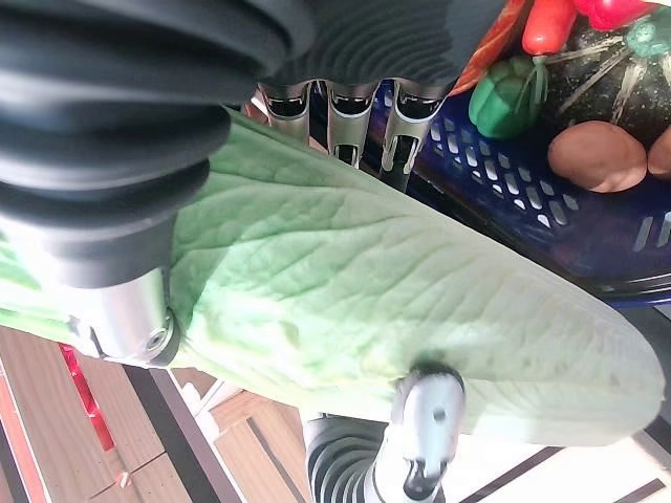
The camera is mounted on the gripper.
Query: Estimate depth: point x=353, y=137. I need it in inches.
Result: 5.4
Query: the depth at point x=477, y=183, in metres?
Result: 0.415
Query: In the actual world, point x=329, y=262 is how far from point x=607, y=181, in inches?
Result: 16.8
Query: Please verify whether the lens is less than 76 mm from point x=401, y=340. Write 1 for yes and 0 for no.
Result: 0
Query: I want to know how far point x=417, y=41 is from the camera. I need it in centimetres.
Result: 7.5
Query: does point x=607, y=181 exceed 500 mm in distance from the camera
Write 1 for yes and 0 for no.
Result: 0
